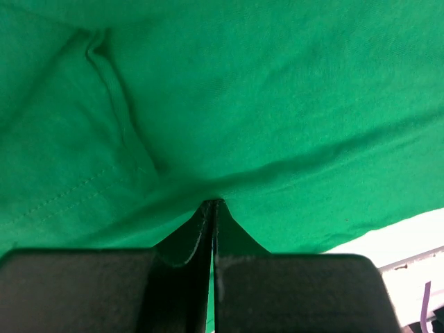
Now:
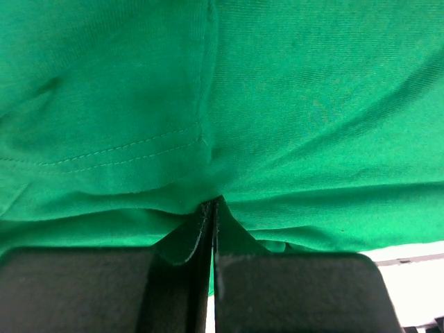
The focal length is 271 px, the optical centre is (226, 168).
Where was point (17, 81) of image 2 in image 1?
out of view
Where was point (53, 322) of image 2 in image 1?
on the gripper
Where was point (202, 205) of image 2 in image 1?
on the gripper
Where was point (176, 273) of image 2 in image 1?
on the gripper
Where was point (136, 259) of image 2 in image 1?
on the gripper
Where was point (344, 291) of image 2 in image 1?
on the gripper
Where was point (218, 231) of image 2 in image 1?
on the gripper
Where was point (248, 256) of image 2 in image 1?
on the gripper
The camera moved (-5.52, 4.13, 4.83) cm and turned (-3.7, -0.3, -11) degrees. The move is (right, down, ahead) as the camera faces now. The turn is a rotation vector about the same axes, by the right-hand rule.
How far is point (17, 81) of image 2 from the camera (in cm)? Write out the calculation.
Match in image 1: out of view, so can't triangulate
Estimated depth ≈ 8.3 cm
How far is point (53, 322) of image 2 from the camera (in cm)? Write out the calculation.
Match in image 1: it moves with the camera, so can't triangulate
Estimated depth ≈ 2.9 cm
